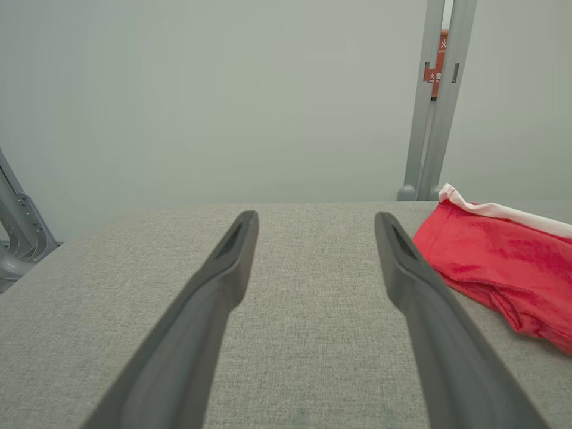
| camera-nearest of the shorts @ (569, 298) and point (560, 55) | the shorts @ (569, 298) |
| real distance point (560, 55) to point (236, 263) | 70.4 cm |
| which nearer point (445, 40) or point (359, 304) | point (359, 304) |
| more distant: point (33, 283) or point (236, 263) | point (33, 283) |
